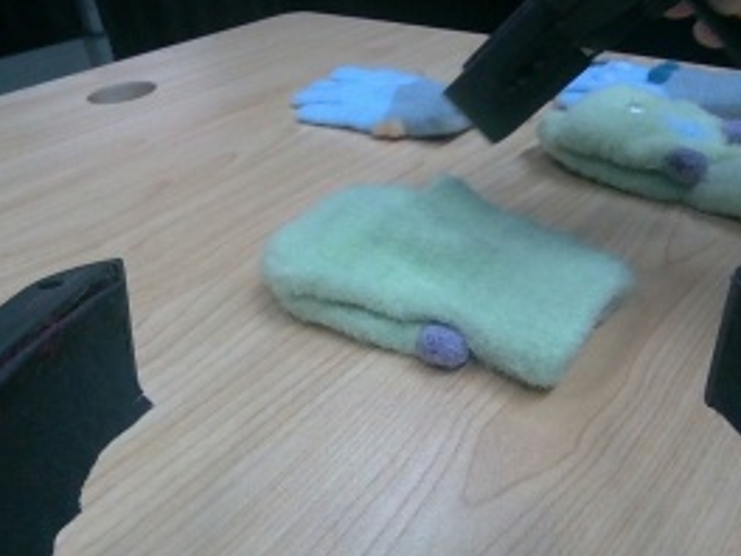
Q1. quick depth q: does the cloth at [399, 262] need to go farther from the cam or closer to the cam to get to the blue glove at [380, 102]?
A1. farther

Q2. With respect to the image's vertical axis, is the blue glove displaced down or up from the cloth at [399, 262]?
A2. up

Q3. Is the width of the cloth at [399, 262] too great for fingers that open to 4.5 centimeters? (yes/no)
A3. yes

